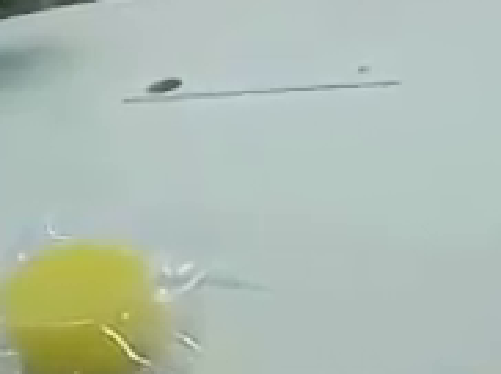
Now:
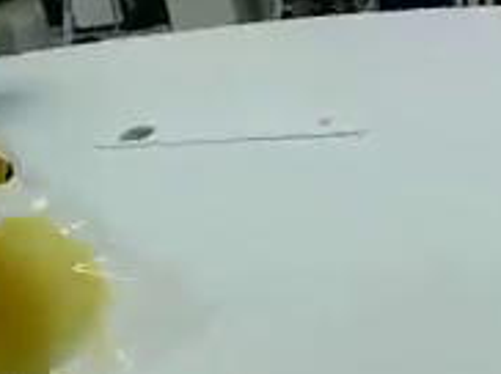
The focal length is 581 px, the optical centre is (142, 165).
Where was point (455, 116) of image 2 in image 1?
[489, 72]
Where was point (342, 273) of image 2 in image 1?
[374, 238]
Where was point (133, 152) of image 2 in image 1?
[158, 107]
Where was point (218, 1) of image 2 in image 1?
out of view
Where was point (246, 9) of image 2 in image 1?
out of view
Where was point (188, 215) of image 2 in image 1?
[210, 176]
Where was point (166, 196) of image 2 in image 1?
[187, 155]
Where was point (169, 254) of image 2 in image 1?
[190, 217]
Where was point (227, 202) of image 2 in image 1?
[251, 161]
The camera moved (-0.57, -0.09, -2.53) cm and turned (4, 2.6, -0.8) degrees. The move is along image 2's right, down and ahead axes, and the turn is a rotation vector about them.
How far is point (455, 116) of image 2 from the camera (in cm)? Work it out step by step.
Same point in image 1: (489, 72)
Lens distortion: too large to triangulate
Depth by eye ≈ 53.4 cm
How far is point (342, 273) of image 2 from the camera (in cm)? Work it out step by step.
Same point in image 1: (374, 238)
Lens distortion: too large to triangulate
Depth by eye ≈ 35.3 cm
